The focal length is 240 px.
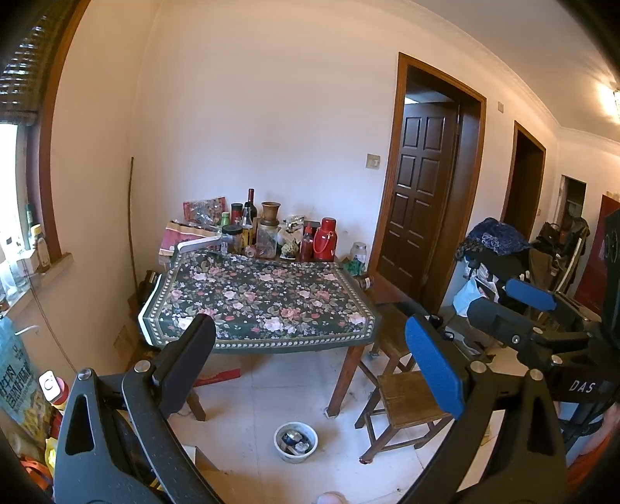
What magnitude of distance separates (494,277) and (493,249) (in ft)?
0.792

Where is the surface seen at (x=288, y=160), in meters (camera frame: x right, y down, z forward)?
(-0.122, -0.483, 1.226)

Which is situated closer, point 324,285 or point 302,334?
point 302,334

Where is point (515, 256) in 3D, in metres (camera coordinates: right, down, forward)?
(1.654, 0.056, 1.392)

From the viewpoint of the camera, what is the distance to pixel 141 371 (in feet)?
0.219

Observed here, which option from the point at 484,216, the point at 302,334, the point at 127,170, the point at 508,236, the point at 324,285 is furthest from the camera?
the point at 484,216

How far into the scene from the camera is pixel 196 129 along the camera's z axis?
3.442 feet

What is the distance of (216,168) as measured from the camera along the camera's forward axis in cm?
115.8

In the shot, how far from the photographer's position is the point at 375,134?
1247mm

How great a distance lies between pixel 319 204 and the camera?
135.8 cm

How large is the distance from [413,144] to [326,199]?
1.376 m

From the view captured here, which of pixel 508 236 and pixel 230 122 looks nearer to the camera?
pixel 230 122

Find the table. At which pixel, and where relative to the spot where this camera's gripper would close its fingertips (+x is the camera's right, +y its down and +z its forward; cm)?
[267,295], offset (-14.5, 12.0, 66.6)

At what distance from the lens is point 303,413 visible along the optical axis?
3.441ft

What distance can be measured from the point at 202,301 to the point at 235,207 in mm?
570

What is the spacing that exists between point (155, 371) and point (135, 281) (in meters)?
1.535

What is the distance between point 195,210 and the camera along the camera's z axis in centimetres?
118.7

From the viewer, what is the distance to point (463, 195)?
1.617 metres
